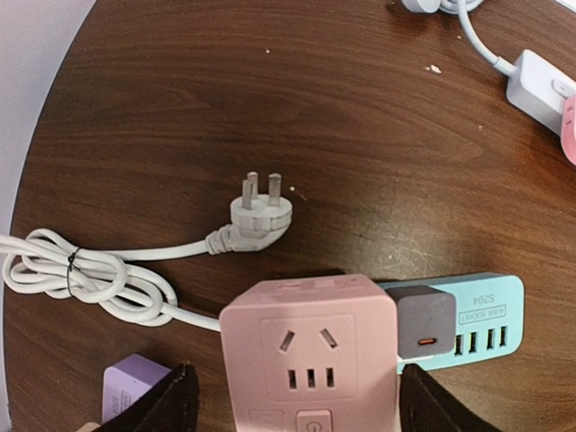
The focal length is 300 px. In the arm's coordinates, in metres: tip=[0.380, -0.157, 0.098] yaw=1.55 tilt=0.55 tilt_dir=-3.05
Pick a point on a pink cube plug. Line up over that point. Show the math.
Pink cube plug: at (310, 355)
Spot straight below the gripper: (299, 382)
Offset right in the image: about 0.004 m
Offset up in the image: about 0.010 m
Image right, in the arm's axes = (cos(yaw), sin(yaw)) = (cos(1.55), sin(1.55)) = (0.021, 1.000)
Image up, in the arm's axes = (-sin(yaw), cos(yaw)) = (-1.000, 0.021)
Move = offset right * image right + offset up * image up = 0.004 * (0.021, 1.000) + 0.010 * (-1.000, 0.021) = (-0.010, 0.004) m
New position = tip + move = (0.380, -0.157) + (-0.010, 0.004) = (0.370, -0.153) m
Distance to move = sqrt((-0.010)^2 + 0.004^2) = 0.011 m
Already lined up (within 0.02 m)? 0.011 < 0.02, so yes
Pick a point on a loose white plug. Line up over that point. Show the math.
Loose white plug: at (259, 211)
Spot straight below the gripper: (299, 382)
Offset right in the image: about -0.026 m
Offset up in the image: about 0.068 m
Image right, in the arm's axes = (cos(yaw), sin(yaw)) = (cos(1.55), sin(1.55)) = (0.021, 1.000)
Image up, in the arm's axes = (-sin(yaw), cos(yaw)) = (-1.000, 0.021)
Move = offset right * image right + offset up * image up = -0.026 * (0.021, 1.000) + 0.068 * (-1.000, 0.021) = (-0.069, -0.025) m
New position = tip + move = (0.380, -0.157) + (-0.069, -0.025) = (0.311, -0.182) m
Distance to move = sqrt((-0.069)^2 + (-0.025)^2) = 0.073 m
Already lined up (within 0.02 m)? 0.073 >= 0.02, so no
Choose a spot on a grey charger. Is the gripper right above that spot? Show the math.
Grey charger: at (425, 322)
Spot straight below the gripper: (299, 382)
Offset right in the image: about 0.052 m
Offset up in the image: about 0.015 m
Image right, in the arm's axes = (cos(yaw), sin(yaw)) = (cos(1.55), sin(1.55)) = (0.021, 1.000)
Image up, in the arm's axes = (-sin(yaw), cos(yaw)) = (-1.000, 0.021)
Move = offset right * image right + offset up * image up = 0.052 * (0.021, 1.000) + 0.015 * (-1.000, 0.021) = (-0.014, 0.052) m
New position = tip + move = (0.380, -0.157) + (-0.014, 0.052) = (0.366, -0.105) m
Distance to move = sqrt((-0.014)^2 + 0.052^2) = 0.054 m
Lined up (within 0.02 m)? 0.054 >= 0.02, so no
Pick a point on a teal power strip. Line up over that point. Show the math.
Teal power strip: at (477, 319)
Spot straight below the gripper: (299, 382)
Offset right in the image: about 0.097 m
Offset up in the image: about 0.007 m
Image right, in the arm's axes = (cos(yaw), sin(yaw)) = (cos(1.55), sin(1.55)) = (0.021, 1.000)
Image up, in the arm's axes = (-sin(yaw), cos(yaw)) = (-1.000, 0.021)
Move = offset right * image right + offset up * image up = 0.097 * (0.021, 1.000) + 0.007 * (-1.000, 0.021) = (-0.005, 0.097) m
New position = tip + move = (0.380, -0.157) + (-0.005, 0.097) = (0.375, -0.060) m
Distance to move = sqrt((-0.005)^2 + 0.097^2) = 0.097 m
Already lined up (within 0.02 m)? 0.097 >= 0.02, so no
